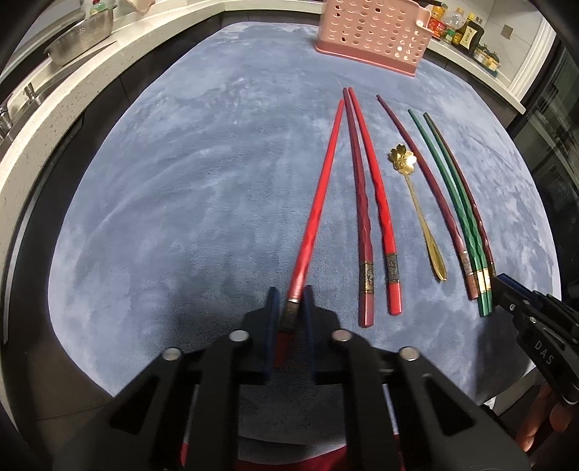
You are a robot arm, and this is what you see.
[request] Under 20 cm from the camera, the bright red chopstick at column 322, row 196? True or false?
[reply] true
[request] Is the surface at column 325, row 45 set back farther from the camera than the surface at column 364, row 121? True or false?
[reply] true
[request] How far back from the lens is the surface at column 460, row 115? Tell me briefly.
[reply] 24.7 cm, roughly.
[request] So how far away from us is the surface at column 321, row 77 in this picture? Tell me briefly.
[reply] I'd say 22.2 cm.
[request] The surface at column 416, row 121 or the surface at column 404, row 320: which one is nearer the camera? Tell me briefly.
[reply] The surface at column 404, row 320, by the look of it.
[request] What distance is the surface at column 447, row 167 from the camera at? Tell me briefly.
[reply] Around 18.2 cm.
